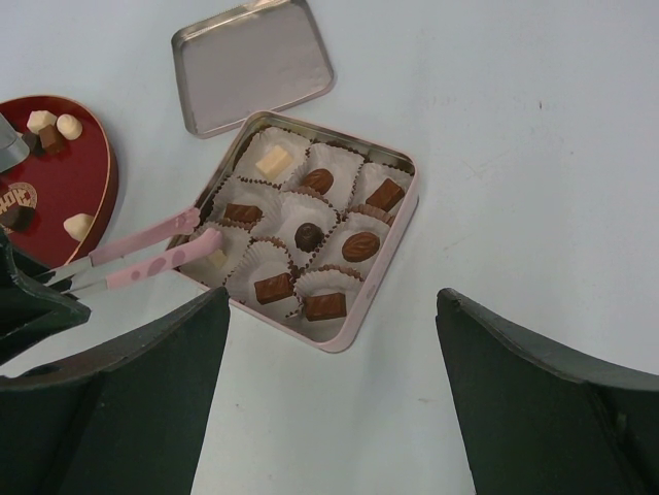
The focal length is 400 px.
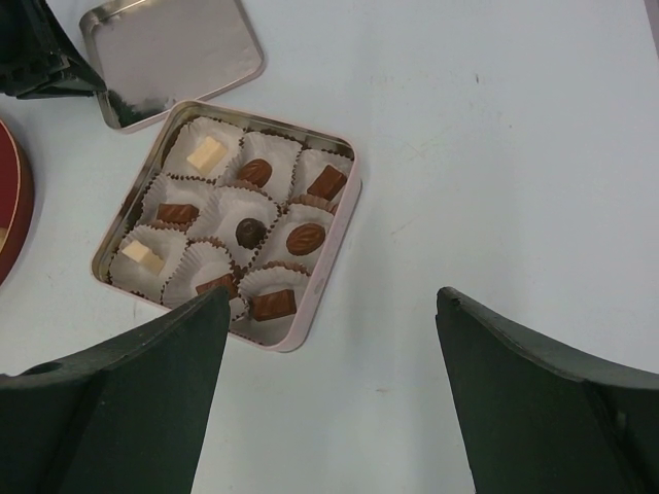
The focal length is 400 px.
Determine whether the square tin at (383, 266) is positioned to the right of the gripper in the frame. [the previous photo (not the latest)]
yep

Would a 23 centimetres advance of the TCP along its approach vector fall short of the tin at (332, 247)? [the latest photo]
nope

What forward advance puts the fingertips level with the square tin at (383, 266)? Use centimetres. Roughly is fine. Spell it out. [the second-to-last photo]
thirteen centimetres

